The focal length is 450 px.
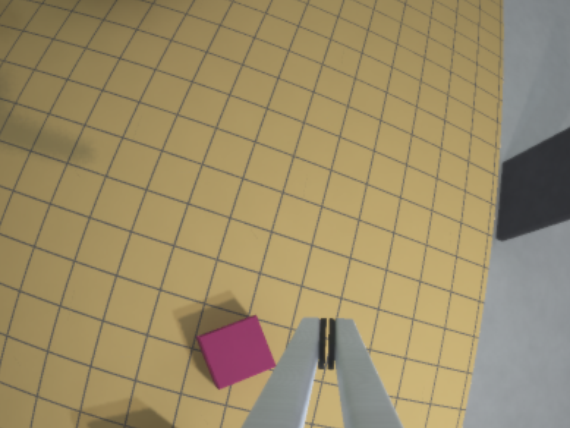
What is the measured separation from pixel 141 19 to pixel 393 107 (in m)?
0.297

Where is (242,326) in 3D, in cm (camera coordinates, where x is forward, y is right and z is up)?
(35.4, -3.5, -9.0)

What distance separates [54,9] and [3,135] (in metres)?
0.155

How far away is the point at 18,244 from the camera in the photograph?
350mm

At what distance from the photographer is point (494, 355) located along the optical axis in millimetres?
1505

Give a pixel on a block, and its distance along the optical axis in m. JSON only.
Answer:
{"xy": [236, 352], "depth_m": 0.347}

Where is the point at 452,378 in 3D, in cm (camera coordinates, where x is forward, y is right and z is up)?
(42.2, 17.3, -17.1)

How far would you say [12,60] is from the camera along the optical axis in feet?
1.277

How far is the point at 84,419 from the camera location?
32.5cm

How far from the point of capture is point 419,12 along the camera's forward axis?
552 mm

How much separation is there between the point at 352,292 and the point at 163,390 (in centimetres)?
19.7

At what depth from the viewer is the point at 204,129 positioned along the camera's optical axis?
0.424 meters

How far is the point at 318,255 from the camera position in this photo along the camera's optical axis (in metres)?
0.420

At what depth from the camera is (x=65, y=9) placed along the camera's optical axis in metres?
0.419

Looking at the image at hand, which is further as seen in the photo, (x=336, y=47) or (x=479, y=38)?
(x=479, y=38)

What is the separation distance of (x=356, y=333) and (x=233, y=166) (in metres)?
0.297
